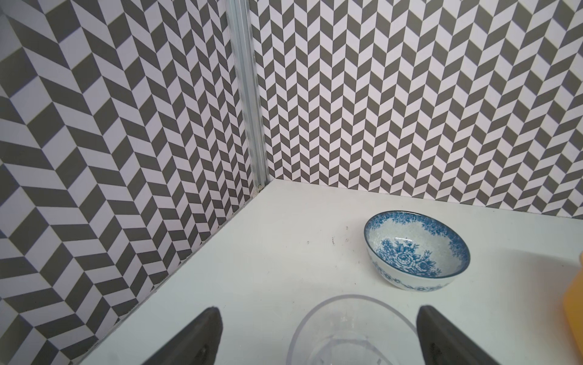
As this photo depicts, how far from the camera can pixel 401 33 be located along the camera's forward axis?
363mm

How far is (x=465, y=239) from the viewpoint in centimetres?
33.5

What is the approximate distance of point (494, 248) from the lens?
0.313 meters

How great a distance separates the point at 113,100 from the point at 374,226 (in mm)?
373

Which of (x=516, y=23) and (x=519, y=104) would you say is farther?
(x=519, y=104)

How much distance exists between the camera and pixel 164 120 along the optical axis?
1.028ft

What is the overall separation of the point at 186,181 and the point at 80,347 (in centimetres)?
23.7

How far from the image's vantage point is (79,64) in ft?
0.705

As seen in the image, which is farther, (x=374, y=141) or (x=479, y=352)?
(x=374, y=141)

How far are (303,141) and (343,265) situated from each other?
0.309 metres

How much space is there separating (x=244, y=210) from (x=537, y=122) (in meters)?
0.560

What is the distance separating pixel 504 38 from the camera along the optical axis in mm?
330

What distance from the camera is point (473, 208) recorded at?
414 mm

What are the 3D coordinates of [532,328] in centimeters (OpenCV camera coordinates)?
(24.2, 13.5, 21.2)

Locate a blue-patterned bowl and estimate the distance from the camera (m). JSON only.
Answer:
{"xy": [416, 249], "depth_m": 0.294}

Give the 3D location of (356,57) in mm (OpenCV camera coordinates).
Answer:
(107, -242, 398)

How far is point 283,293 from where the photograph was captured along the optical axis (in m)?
0.251

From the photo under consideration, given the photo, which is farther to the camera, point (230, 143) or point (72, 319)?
point (230, 143)
